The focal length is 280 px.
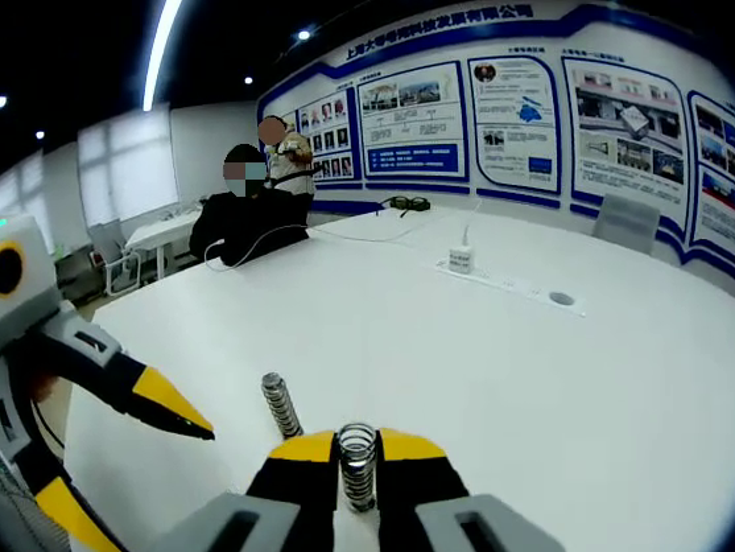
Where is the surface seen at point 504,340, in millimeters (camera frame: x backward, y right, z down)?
(-262, 146, 65)

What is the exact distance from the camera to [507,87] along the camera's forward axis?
1.521m

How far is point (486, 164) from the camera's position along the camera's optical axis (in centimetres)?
193.0

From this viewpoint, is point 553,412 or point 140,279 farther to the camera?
point 140,279

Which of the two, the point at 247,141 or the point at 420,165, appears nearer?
the point at 420,165

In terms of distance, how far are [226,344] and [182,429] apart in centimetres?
20.2

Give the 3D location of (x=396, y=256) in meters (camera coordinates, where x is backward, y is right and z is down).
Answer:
(-0.523, 0.055, -0.036)

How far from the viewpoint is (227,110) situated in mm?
3715

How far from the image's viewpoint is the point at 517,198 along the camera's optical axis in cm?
184.3

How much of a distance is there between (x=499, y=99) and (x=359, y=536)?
92.24 inches

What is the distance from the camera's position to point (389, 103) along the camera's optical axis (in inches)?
91.07

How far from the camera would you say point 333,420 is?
18.6 cm

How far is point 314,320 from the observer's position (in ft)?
1.070

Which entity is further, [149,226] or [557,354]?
[149,226]

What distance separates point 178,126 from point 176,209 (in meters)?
1.422

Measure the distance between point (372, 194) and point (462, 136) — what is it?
123.2 centimetres

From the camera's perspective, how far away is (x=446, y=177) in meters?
2.234

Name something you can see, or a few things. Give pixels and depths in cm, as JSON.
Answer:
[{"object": "small upright spring", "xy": [356, 465], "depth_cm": 9.5}]
